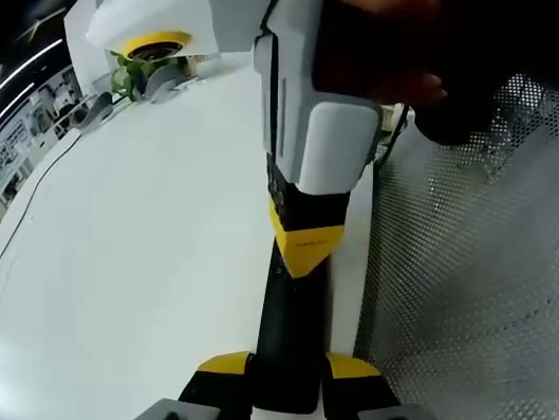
At what distance from the camera does point <127, 329> appear? Round it.
Answer:
Around 12 cm
Please compare point <229, 103> and point <113, 314> and say which is nearer to the camera.
Answer:
Point <113, 314>
Which object lies further away from the lens, point <171, 291> or point <153, 223>?
Answer:
Point <153, 223>
